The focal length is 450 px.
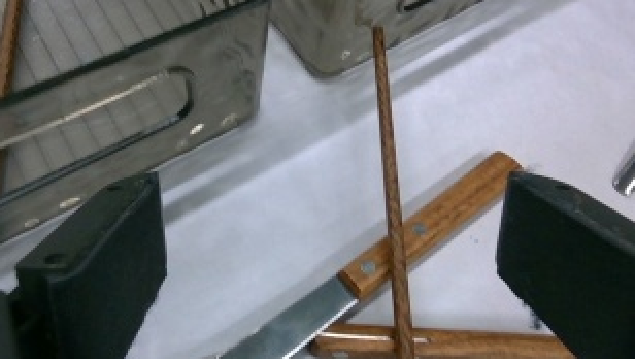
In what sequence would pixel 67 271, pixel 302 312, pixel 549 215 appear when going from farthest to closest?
1. pixel 302 312
2. pixel 549 215
3. pixel 67 271

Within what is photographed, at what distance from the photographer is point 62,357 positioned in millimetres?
64

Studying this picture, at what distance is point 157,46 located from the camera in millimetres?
122

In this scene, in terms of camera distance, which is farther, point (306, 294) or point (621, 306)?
point (306, 294)

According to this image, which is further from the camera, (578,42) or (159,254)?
(578,42)

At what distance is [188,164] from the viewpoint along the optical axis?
190 mm

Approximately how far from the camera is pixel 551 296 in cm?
8.5

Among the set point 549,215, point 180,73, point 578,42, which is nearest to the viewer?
point 549,215

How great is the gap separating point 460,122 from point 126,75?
157mm

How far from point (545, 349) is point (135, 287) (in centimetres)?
15.0

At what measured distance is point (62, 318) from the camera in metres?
0.061

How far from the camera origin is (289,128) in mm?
204

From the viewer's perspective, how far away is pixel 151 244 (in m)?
0.091

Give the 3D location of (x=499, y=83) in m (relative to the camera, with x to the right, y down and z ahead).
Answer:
(0.094, -0.050, 0.234)

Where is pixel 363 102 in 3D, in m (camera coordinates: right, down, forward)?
(0.022, -0.037, 0.216)

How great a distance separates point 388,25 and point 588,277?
5.99 inches

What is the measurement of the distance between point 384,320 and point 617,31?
219mm

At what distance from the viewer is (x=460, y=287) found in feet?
0.618

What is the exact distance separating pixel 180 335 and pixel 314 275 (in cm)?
5.5

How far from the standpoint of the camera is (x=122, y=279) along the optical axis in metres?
0.078

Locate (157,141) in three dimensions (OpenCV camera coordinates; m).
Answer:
(-0.060, -0.014, 0.165)

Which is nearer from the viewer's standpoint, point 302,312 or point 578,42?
point 302,312

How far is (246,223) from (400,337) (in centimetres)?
7.3
